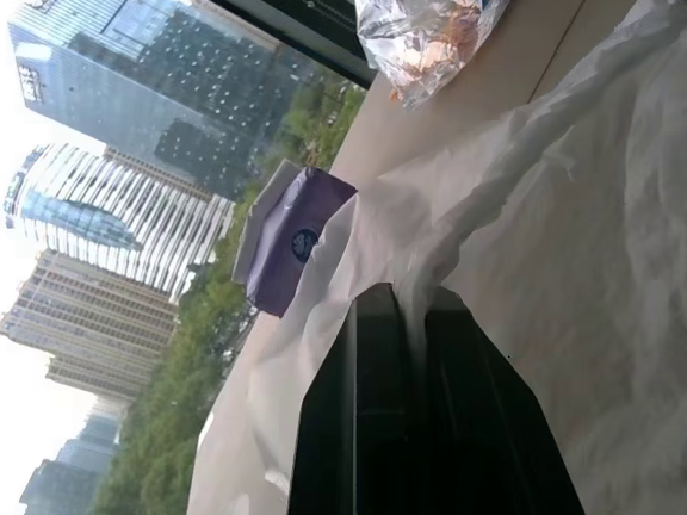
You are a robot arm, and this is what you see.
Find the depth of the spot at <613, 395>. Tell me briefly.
0.084 m or so.
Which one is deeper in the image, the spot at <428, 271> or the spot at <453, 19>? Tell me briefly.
The spot at <453, 19> is the more distant one.
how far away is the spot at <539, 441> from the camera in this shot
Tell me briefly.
0.060 m from the camera.
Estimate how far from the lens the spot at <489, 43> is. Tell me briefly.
0.306 m.
